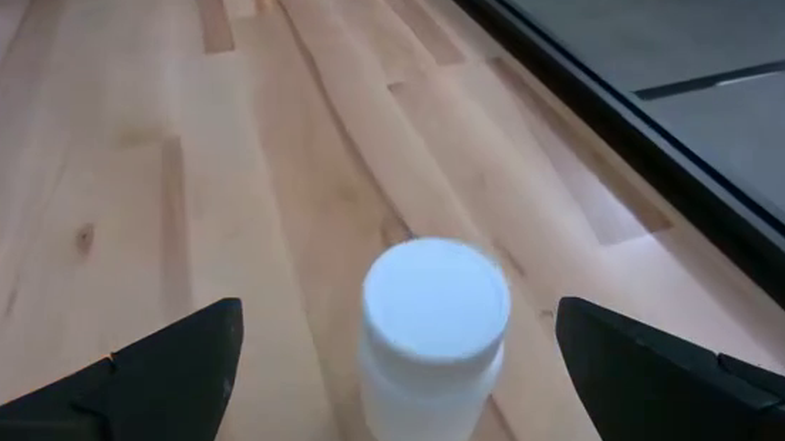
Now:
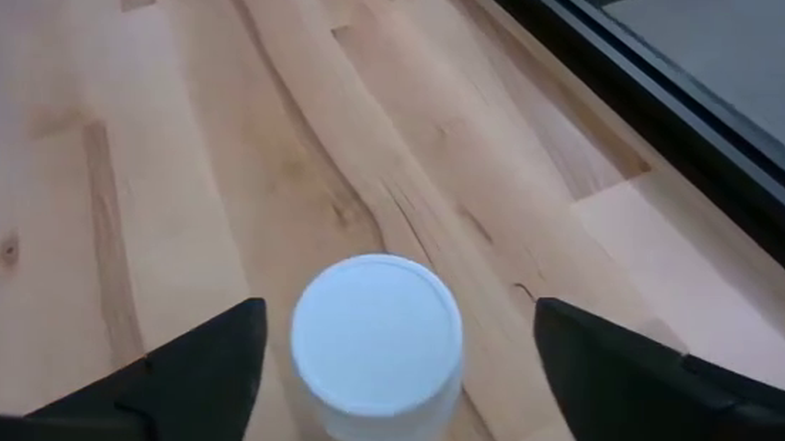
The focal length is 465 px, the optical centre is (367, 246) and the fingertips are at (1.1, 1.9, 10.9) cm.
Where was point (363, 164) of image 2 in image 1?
[409, 196]
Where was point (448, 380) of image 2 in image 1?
[491, 346]
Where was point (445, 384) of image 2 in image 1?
[488, 350]
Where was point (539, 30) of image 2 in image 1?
[575, 104]
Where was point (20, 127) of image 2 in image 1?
[107, 137]
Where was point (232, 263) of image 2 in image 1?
[284, 269]
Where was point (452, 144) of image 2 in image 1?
[491, 190]
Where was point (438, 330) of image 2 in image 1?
[490, 300]
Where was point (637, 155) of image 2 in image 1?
[661, 214]
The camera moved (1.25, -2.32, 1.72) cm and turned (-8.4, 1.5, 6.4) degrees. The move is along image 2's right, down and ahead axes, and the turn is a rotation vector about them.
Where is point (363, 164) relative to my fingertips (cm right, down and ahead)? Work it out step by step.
In image 1: (409, 196)
Lens distortion: small
With the camera's turn undone = (409, 196) rotated by (8.4, -1.5, -6.4) degrees = (388, 122)
Disparity in y = 122 - 164 = -42 px
Pixels from centre = 122 - 246 = -124 px
Depth = (focal length * move down - pixels from centre * move ahead) / disparity = (465 * (-2.32) - (-124) * 1.72) / (-42) = (-1078.8 - (-213.28)) / (-42) = -865.52 / (-42) = 20.6 cm
Right of the camera = (x - centre x) * depth / focal length = (363 - 367) * 20.6 / 465 = -0.2 cm
Down from the camera = (y - centre y) * depth / focal length = (164 - 246) * 20.6 / 465 = -3.6 cm
From the fingertips = (right, down, depth) - fingertips = (-0.2, -3.6, 20.6) - (1.1, 1.9, 10.9) = (-1.3, -5.5, 9.7) cm
Is that point where the fingertips would close? no
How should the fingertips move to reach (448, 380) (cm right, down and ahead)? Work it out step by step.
In image 1: (491, 346)
Lens distortion: small
With the camera's turn undone = (491, 346) rotated by (8.4, -1.5, -6.4) degrees = (482, 263)
Disparity in y = 263 - 380 = -117 px
Pixels from centre = 263 - 246 = 17 px
Depth = (focal length * move down - pixels from centre * move ahead) / disparity = (465 * (-2.32) - 17 * 1.72) / (-117) = (-1078.8 - 29.24) / (-117) = -1108.04 / (-117) = 9.5 cm
Right of the camera = (x - centre x) * depth / focal length = (448 - 367) * 9.5 / 465 = 1.7 cm
Down from the camera = (y - centre y) * depth / focal length = (380 - 246) * 9.5 / 465 = 2.7 cm
From the fingertips = (right, down, depth) - fingertips = (1.7, 2.7, 9.5) - (1.1, 1.9, 10.9) = (0.6, 0.8, -1.4) cm
Is that point where the fingertips would close? yes
